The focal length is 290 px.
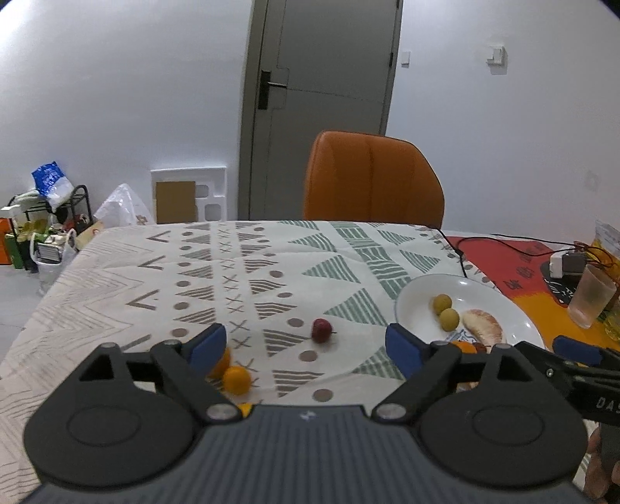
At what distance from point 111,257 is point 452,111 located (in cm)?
140.2

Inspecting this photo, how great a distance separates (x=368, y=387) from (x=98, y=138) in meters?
1.868

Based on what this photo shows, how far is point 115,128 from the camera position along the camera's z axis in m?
1.290

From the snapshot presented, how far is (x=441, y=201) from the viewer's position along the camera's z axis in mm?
846

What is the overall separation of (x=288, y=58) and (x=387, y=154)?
1.025 meters

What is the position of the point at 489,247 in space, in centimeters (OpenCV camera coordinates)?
(43.8, -2.6, 59.2)

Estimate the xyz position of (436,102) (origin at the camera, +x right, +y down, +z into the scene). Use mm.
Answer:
(650, -786, 1190)

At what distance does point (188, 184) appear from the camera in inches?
60.96

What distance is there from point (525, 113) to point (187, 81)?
5.342ft

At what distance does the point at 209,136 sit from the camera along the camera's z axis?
4.883 feet

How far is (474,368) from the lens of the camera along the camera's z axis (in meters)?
0.083

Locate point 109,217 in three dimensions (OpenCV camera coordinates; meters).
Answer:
(-1.113, -0.233, 1.330)

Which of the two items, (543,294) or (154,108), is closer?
(543,294)

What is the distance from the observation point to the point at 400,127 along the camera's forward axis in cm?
153.6

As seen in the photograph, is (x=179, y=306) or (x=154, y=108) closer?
(x=179, y=306)

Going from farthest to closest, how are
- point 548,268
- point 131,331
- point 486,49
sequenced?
point 486,49 > point 548,268 > point 131,331

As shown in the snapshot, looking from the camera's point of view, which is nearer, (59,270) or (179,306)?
(179,306)

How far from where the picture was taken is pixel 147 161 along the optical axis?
1.456 meters

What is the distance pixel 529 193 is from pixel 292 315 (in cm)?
95.9

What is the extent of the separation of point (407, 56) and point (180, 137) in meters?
1.424

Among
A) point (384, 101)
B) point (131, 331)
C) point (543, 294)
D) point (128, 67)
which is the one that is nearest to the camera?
point (131, 331)

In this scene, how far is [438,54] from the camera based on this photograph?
108.1 centimetres

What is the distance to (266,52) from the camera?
130.2cm
